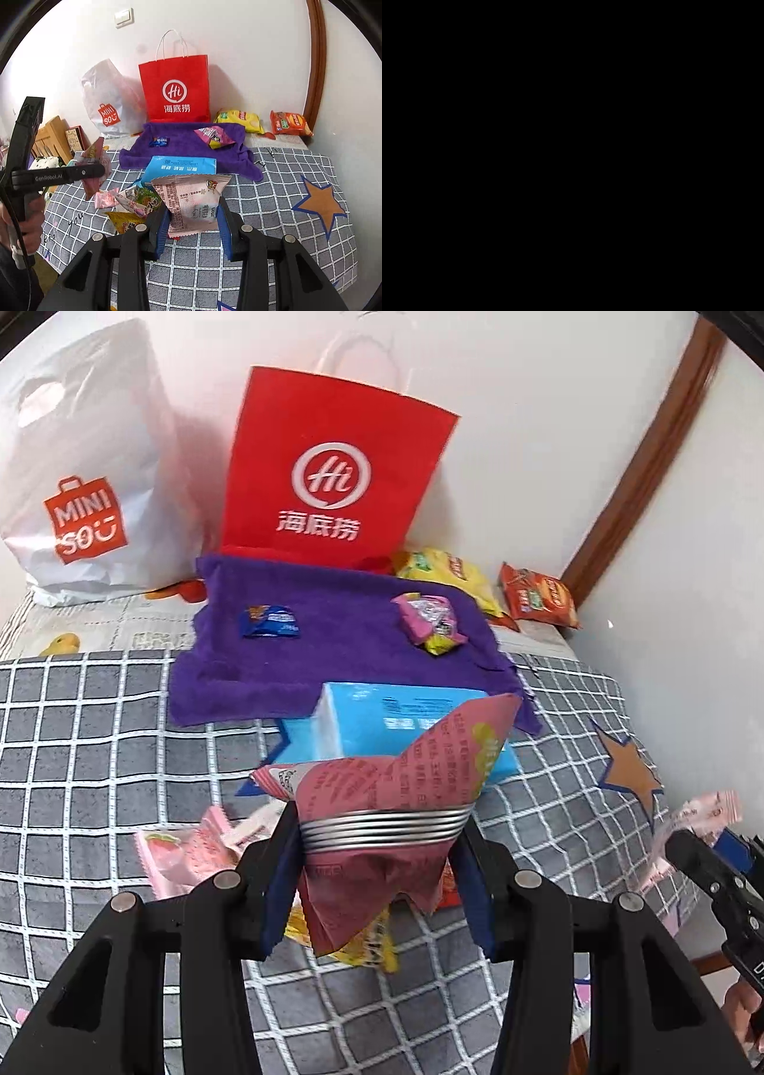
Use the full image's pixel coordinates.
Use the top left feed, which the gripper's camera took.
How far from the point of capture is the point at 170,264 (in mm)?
214

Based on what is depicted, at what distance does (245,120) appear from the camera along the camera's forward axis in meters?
0.52

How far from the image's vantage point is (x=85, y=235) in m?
0.25

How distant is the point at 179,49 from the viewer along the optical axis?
1.451 ft

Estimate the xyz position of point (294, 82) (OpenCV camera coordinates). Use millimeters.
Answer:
(431, -348, 453)

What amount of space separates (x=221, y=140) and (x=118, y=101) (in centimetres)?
38.6

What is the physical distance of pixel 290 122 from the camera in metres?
0.50

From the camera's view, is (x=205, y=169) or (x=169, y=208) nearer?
(x=169, y=208)

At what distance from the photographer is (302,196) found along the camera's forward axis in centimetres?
28.6

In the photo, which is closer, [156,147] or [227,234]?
[227,234]

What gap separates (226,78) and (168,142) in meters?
0.34

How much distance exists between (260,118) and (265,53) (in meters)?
0.29

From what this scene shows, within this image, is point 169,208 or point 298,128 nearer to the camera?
point 169,208

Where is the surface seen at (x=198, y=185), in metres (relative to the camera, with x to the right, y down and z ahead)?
(0.003, 0.016, 0.102)

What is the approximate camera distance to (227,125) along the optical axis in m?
0.50

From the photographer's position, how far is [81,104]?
616mm

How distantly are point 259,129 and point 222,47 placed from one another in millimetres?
345
